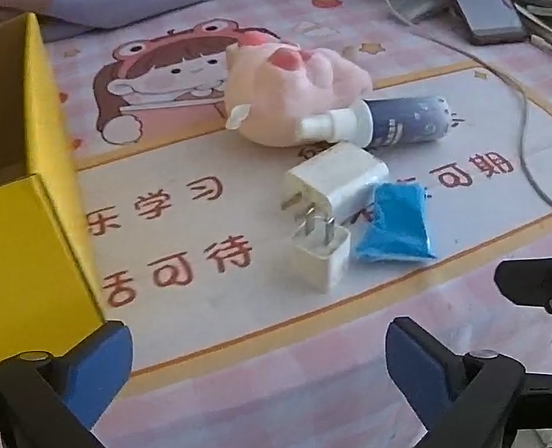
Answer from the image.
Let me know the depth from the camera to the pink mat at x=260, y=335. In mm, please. 273 millimetres
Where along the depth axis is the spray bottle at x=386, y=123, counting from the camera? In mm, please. 349 millimetres
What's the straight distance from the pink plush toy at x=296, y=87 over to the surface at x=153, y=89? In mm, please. 190 millimetres
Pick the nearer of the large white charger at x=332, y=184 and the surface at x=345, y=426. The surface at x=345, y=426
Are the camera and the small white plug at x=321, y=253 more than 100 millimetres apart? Yep
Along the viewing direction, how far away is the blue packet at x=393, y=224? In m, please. 0.303 metres
